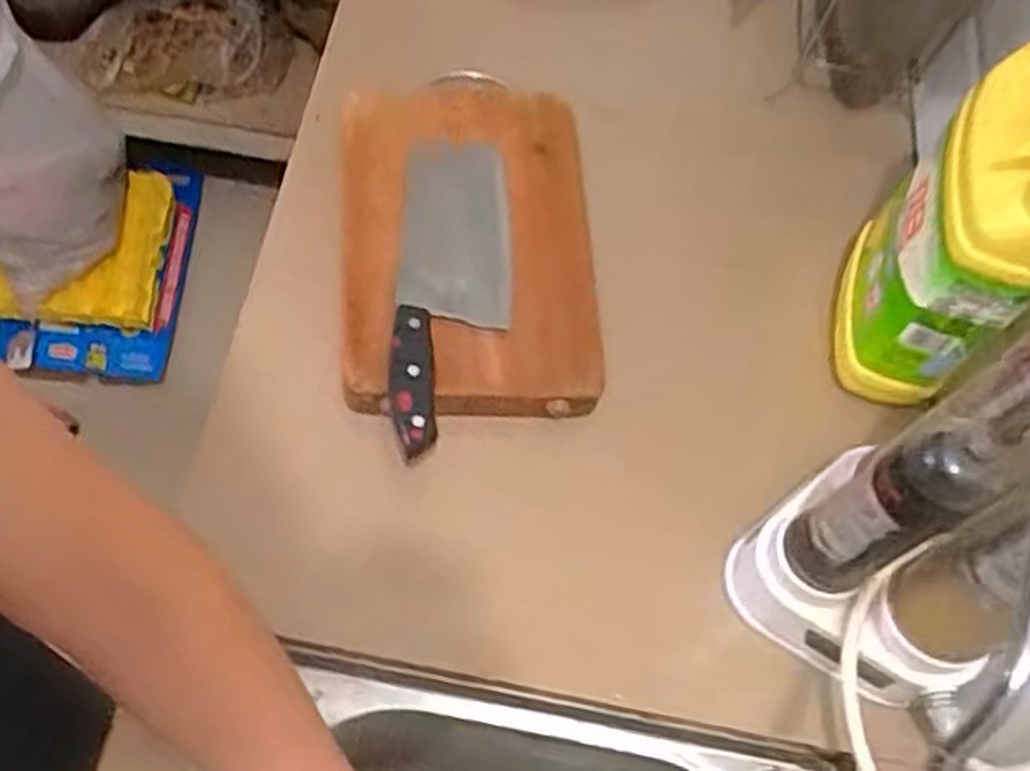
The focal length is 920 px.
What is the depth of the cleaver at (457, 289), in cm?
62.6
